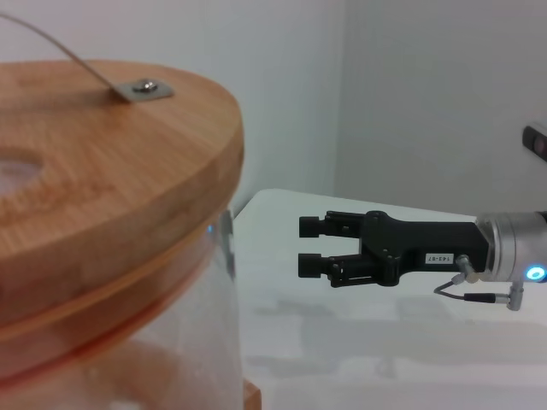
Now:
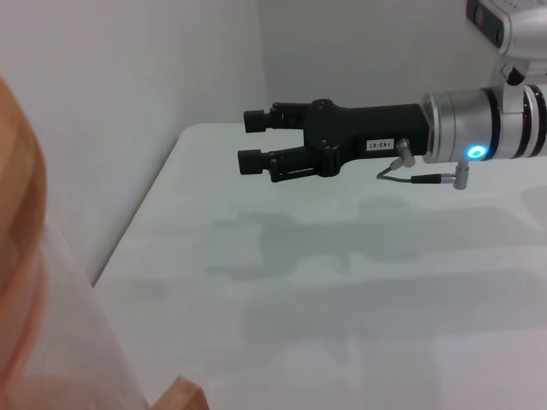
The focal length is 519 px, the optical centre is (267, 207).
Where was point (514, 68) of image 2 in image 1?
out of view
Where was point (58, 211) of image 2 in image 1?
hidden
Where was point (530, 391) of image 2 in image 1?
out of view
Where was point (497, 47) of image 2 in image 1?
out of view
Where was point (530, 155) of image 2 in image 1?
out of view
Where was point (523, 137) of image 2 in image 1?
out of view
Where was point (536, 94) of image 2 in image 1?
out of view
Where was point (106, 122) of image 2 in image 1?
hidden
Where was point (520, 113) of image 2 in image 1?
out of view
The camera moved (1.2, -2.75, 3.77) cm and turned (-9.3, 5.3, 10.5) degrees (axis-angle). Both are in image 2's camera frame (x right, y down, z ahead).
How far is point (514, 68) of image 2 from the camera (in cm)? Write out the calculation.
In image 1: out of view, so can't triangulate
Depth by eye ≈ 31.3 cm
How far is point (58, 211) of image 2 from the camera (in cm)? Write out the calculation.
In image 1: hidden, so can't triangulate
Depth by eye ≈ 46.0 cm
